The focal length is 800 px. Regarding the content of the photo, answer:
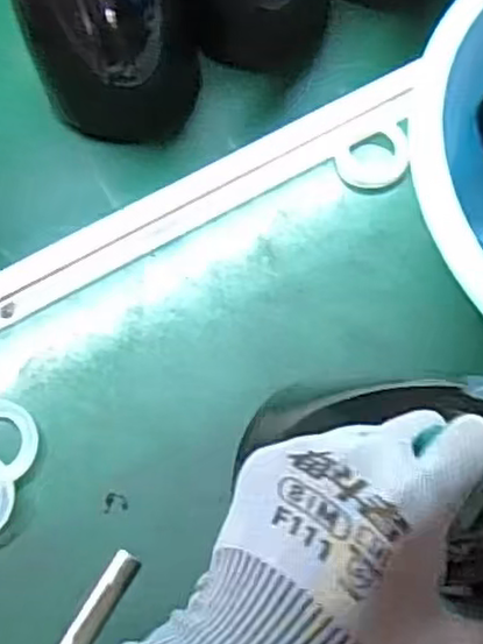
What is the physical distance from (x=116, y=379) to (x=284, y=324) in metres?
0.12

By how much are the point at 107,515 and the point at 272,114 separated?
1.230 ft

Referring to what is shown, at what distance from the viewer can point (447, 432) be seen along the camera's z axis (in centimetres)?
30.0

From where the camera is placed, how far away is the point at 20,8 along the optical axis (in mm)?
551

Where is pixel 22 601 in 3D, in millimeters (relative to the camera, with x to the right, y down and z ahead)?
(-136, 173, 516)

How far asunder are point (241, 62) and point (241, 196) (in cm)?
12.7

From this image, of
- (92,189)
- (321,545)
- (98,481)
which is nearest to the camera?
(321,545)

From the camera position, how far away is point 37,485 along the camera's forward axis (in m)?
0.54

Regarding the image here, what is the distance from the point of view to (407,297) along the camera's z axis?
570 millimetres

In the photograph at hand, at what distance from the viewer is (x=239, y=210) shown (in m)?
0.62

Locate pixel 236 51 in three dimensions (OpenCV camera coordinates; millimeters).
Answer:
(-4, -228, 656)

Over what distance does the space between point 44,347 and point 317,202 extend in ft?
0.76

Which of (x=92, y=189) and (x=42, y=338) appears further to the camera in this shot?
(x=92, y=189)

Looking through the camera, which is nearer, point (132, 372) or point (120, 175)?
point (132, 372)

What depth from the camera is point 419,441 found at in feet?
0.97

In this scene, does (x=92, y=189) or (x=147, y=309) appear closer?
(x=147, y=309)

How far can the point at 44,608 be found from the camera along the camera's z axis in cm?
51.3

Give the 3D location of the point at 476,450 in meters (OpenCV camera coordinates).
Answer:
(0.085, 0.046, 0.290)

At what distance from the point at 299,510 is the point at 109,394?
0.969 feet

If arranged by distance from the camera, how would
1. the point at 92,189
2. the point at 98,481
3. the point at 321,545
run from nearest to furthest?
the point at 321,545, the point at 98,481, the point at 92,189

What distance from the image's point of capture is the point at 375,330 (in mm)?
563

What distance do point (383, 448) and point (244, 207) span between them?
36.0 cm

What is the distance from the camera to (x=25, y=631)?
1.674ft
